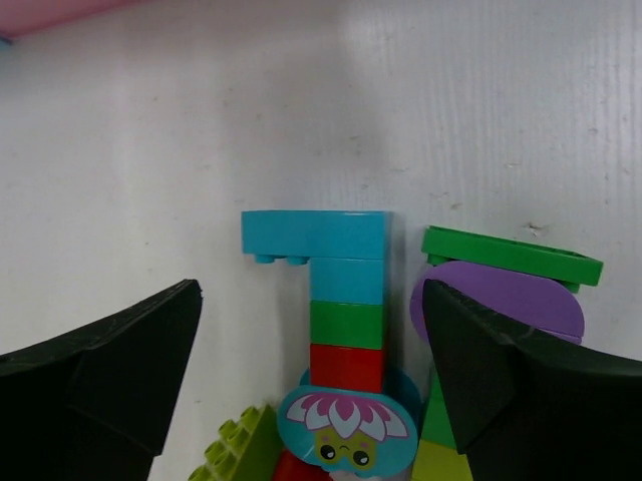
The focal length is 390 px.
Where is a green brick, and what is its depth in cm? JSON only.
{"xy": [337, 325], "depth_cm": 16.8}
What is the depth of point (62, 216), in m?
0.241
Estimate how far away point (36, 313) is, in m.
0.255
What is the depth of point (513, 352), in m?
0.079
